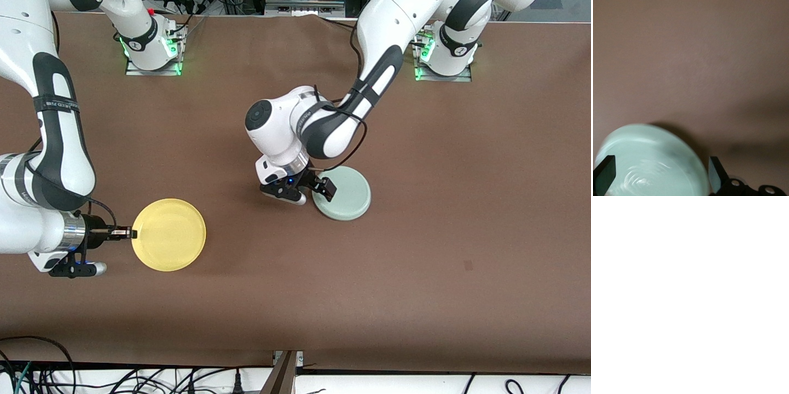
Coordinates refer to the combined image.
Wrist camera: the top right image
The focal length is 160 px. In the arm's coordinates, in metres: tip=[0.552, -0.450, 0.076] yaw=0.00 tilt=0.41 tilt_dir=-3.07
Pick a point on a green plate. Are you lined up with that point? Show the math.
Green plate: at (653, 161)
Going straight down, the gripper lands at: (687, 135)
Error right in the image ≈ -0.047 m
Error up in the image ≈ -0.040 m
Image right, in the arm's axes = (cos(yaw), sin(yaw)) = (cos(0.00), sin(0.00)) = (1.000, 0.000)
Image up, in the arm's axes = (-sin(yaw), cos(yaw)) = (0.000, 1.000)
Move = error right · image right + error up · image up = -0.047 · (1.000, 0.000) + (-0.040) · (0.000, 1.000) = (-0.047, -0.040) m
Target = tip + move = (0.552, -0.450) + (-0.047, -0.040) = (0.505, -0.490) m
Length of the move = √((-0.047)² + (-0.040)²) = 0.062 m
Lined up (within 0.02 m)? 0.062 ≥ 0.02, so no
